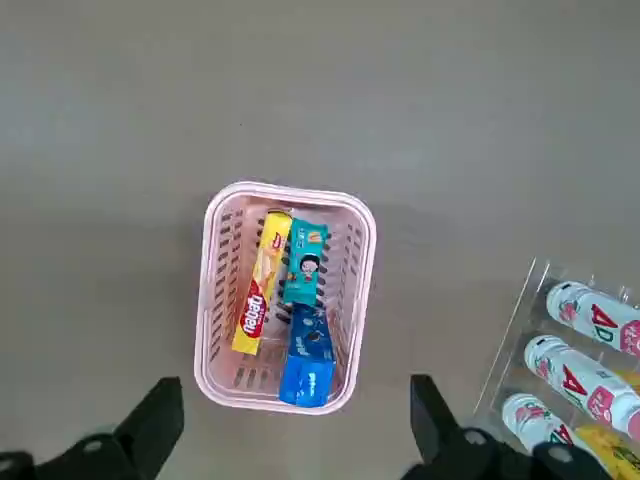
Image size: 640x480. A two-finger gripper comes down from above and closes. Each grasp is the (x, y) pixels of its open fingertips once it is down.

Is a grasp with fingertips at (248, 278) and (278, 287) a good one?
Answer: Yes

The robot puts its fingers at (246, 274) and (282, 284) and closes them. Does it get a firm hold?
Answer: Yes

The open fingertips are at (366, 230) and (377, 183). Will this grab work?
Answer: No

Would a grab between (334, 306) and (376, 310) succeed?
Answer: Yes

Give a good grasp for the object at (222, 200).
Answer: [[341, 303], [370, 306]]

